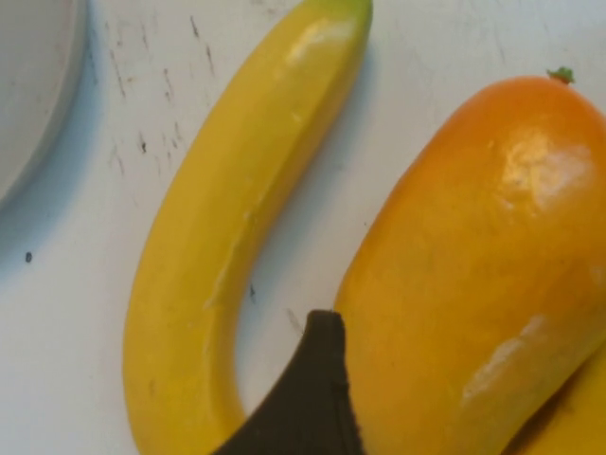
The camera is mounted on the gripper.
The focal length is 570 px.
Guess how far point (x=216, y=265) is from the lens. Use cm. 17.9 centimetres
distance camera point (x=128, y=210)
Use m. 0.228 metres
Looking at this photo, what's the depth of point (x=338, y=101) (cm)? 18.7 centimetres
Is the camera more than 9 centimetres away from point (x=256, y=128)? yes
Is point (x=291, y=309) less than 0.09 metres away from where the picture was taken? no
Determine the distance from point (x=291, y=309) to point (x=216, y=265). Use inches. 1.8 inches
